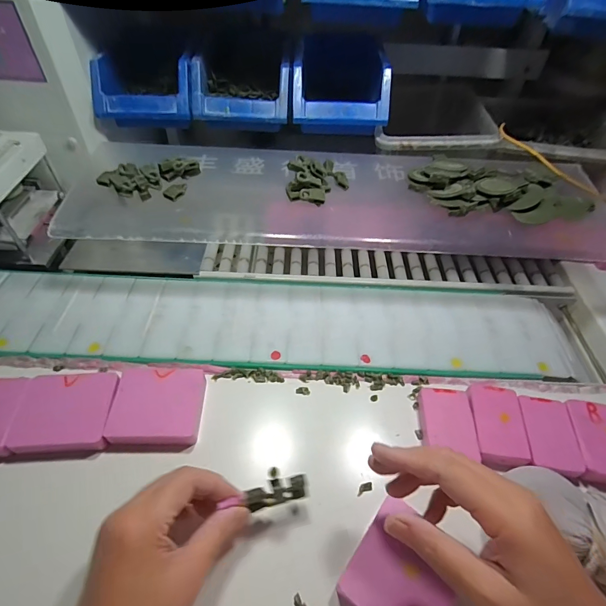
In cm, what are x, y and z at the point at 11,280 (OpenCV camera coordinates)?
(-35.3, -2.8, 45.2)

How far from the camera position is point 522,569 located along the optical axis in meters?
0.185

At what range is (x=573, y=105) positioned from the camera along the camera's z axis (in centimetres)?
57.2

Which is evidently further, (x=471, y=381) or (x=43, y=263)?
(x=43, y=263)

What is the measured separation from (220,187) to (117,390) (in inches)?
12.57

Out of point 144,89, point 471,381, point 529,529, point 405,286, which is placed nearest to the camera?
point 529,529

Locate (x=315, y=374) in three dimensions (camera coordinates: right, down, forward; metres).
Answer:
(0.013, 0.075, 0.390)

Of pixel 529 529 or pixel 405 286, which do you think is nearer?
pixel 529 529

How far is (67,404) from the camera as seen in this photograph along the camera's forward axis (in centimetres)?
34.0

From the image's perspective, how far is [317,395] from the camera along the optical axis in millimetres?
378

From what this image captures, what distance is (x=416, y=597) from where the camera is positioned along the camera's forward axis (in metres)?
0.251

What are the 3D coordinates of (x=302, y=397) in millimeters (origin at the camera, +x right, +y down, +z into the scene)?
(-1, 95, 375)

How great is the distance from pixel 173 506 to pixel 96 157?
47.1cm

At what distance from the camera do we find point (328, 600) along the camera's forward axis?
270 millimetres

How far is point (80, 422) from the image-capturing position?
329mm

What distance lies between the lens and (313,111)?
1.571ft

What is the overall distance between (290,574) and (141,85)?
24.93 inches

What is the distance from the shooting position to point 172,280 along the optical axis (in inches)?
18.31

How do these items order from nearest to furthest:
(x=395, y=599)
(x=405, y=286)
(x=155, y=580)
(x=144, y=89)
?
1. (x=155, y=580)
2. (x=395, y=599)
3. (x=405, y=286)
4. (x=144, y=89)

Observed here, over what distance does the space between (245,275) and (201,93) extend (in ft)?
0.779

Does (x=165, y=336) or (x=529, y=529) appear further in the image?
(x=165, y=336)

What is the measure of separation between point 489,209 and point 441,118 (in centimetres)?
31.8

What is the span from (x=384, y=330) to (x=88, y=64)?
48.9 cm
